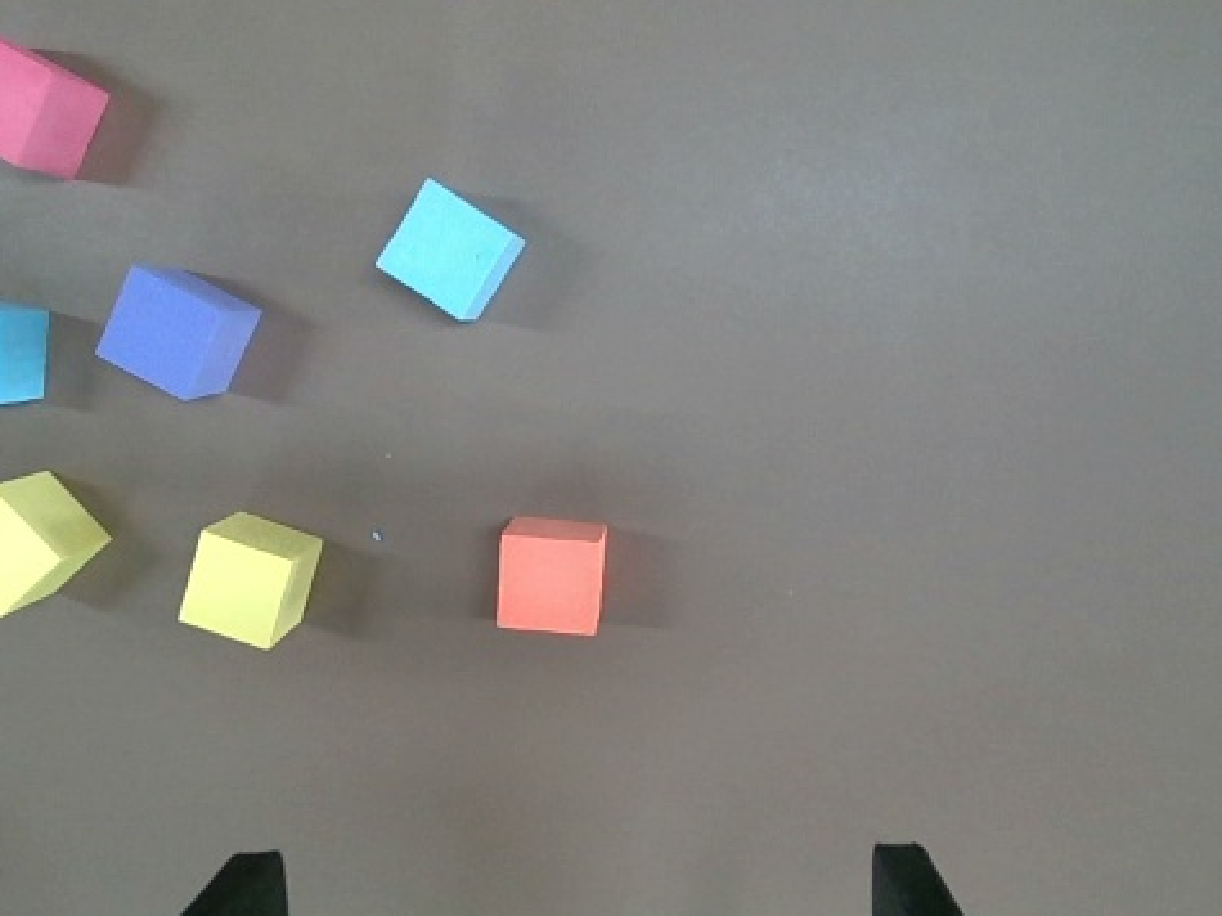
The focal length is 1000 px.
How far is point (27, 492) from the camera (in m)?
0.634
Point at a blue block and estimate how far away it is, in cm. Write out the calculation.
Pixel: (448, 253)
Edges: (402, 222), (499, 284)
Size in pixels = √((499 − 402)² + (284 − 222)²) = 115 px
Physical size ≈ 6.6 cm
Distance from the camera = focal length × physical size / size in pixels = 1000 × 6.6 / 115 = 57.4 cm
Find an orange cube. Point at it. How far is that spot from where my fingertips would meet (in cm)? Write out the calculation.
Where the fingertips would meet: at (581, 865), depth ≈ 16.4 cm
Orange cube: at (551, 562), depth ≈ 61.5 cm
Forward = object depth − fingertip depth = 61.5 − 16.4 = 45.1 cm
Right of the fingertips ≈ -4.8 cm
Down from the fingertips ≈ -2.3 cm
Total distance = √(forward² + right² + down²) = √(45.1² + (-4.8)² + (-2.3)²) = 45.4 cm
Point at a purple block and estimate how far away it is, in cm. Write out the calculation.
Pixel: (181, 333)
Edges: (154, 384), (200, 281)
Size in pixels = √((200 − 154)² + (384 − 281)²) = 113 px
Physical size ≈ 6.8 cm
Distance from the camera = focal length × physical size / size in pixels = 1000 × 6.8 / 113 = 60.2 cm
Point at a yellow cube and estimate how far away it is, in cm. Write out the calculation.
Pixel: (255, 564)
Edges: (231, 636), (269, 521)
Size in pixels = √((269 − 231)² + (636 − 521)²) = 121 px
Physical size ≈ 7.9 cm
Distance from the camera = focal length × physical size / size in pixels = 1000 × 7.9 / 121 = 65.3 cm
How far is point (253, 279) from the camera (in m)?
0.644
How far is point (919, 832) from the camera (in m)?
0.705
